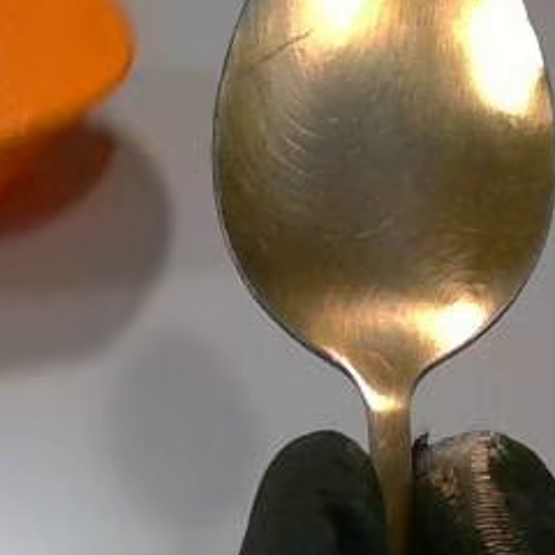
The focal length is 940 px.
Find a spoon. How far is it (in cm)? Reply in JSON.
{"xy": [382, 100], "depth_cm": 11.3}
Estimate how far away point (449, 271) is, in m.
0.114
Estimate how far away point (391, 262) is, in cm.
11.4
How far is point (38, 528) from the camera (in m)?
0.225
